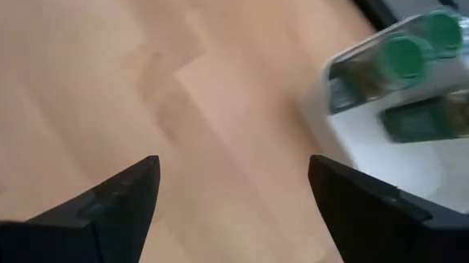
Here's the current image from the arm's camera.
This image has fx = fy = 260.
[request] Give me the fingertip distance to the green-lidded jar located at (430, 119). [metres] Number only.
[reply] 0.252
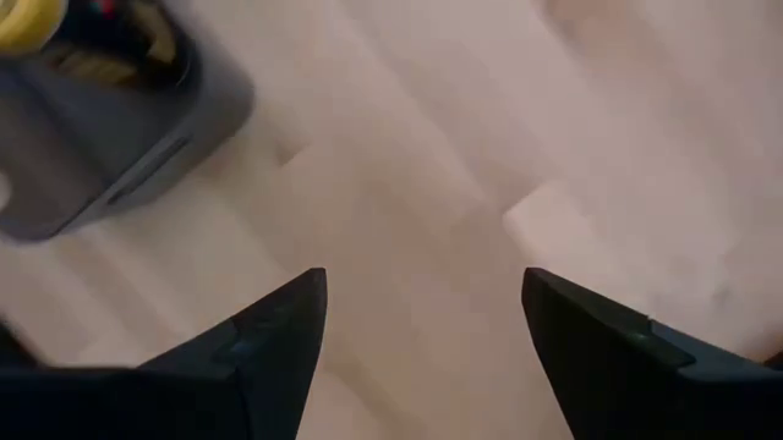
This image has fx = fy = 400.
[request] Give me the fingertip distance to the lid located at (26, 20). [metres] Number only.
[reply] 0.177
